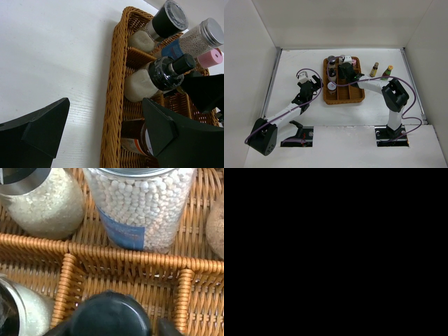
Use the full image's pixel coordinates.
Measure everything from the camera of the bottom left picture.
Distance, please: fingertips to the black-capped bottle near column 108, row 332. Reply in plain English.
Around 0.9 in to the black-capped bottle near column 108, row 332.

